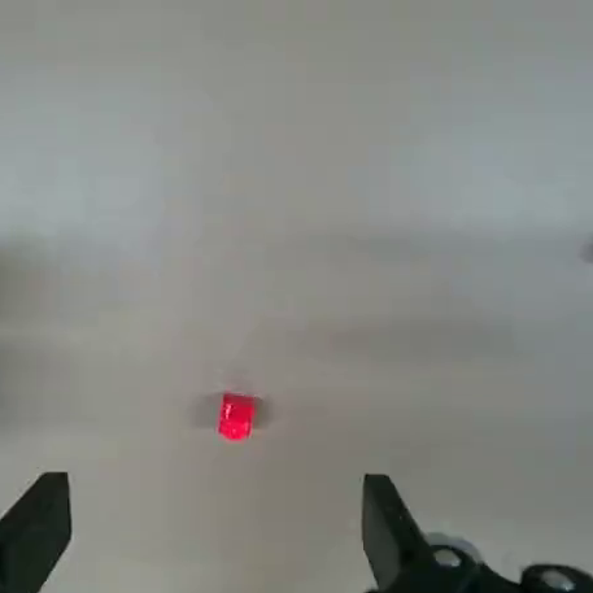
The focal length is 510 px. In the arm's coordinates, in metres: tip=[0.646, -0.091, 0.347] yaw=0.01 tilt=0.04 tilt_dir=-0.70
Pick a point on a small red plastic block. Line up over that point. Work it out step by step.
Small red plastic block: at (236, 415)
Spot straight below the gripper: (234, 315)
Gap right in the picture ≈ 0.002 m
Gap up in the picture ≈ -0.100 m
Picture right, in the arm's axes = (cos(yaw), sin(yaw)) = (cos(0.01), sin(0.01)) = (1.000, 0.010)
Picture up, in the arm's axes = (-sin(yaw), cos(yaw)) = (-0.010, 1.000)
Move = gap right × picture right + gap up × picture up = 0.002 × (1.000, 0.010) + (-0.100) × (-0.010, 1.000) = (0.003, -0.100) m
New position = tip + move = (0.646, -0.091) + (0.003, -0.100) = (0.649, -0.191) m
Distance to move = √(0.003² + (-0.100)²) = 0.100 m
Lined up before the move (within 0.02 m)? 0.100 ≥ 0.02, so no
